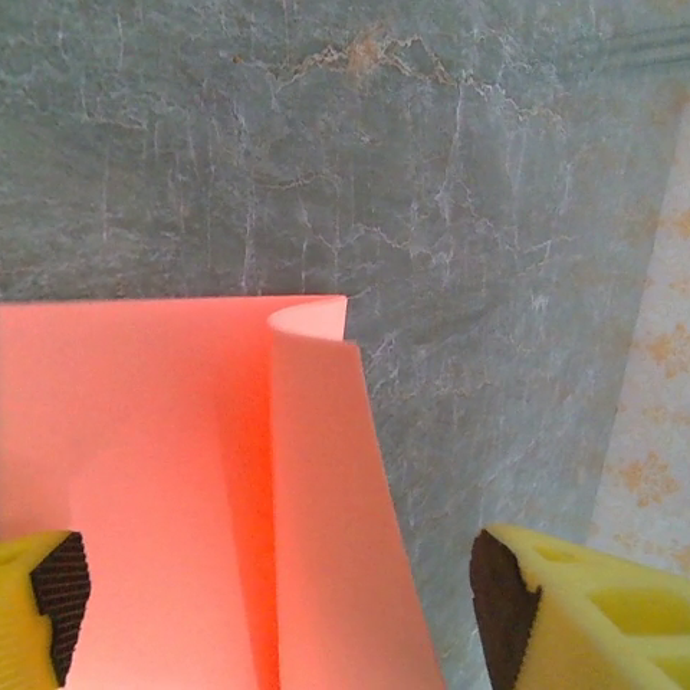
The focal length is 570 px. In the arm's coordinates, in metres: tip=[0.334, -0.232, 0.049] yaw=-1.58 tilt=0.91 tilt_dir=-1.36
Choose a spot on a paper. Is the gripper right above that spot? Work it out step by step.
Paper: at (194, 434)
Where the gripper would land: (157, 498)
Error right in the image ≈ 0.011 m
Error up in the image ≈ 0.010 m
Image right, in the arm's axes = (cos(yaw), sin(yaw)) = (cos(-1.58), sin(-1.58)) = (-0.009, -1.000)
Image up, in the arm's axes = (-sin(yaw), cos(yaw)) = (1.000, -0.009)
Move = error right × image right + error up × image up = 0.011 × (-0.009, -1.000) + 0.010 × (1.000, -0.009) = (0.010, -0.011) m
New position = tip + move = (0.334, -0.232) + (0.010, -0.011) = (0.344, -0.243) m
Distance to move = √(0.010² + (-0.011)²) = 0.015 m
Lined up (within 0.02 m)? 0.015 < 0.02, so yes
